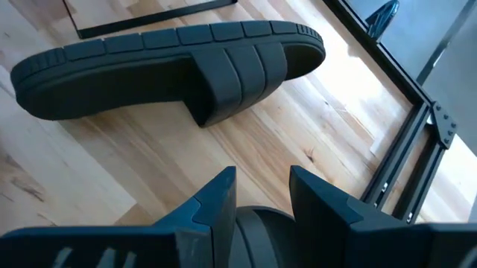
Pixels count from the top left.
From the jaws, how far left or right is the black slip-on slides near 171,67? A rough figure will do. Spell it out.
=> Left: seven centimetres
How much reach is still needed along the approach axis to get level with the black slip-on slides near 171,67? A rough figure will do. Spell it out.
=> Ten centimetres
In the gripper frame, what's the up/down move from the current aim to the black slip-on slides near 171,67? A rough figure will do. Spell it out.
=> Up: four centimetres
